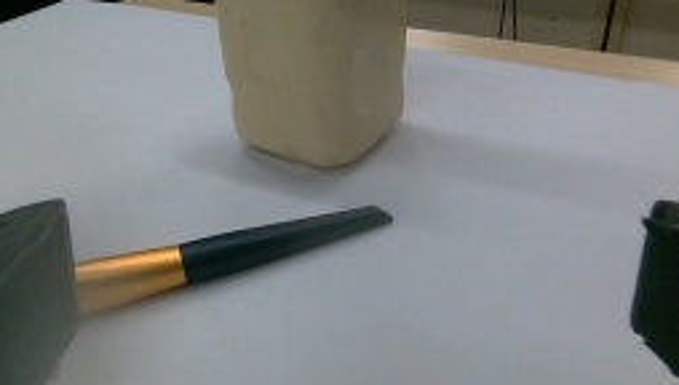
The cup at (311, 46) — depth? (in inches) Maybe 10.6 inches.
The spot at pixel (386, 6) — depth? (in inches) Maybe 11.4 inches.
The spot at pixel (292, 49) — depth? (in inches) Maybe 10.8 inches.
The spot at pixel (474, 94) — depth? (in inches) Maybe 15.1 inches.
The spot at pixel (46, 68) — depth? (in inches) Maybe 18.5 inches.
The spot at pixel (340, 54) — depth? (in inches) Maybe 10.7 inches.
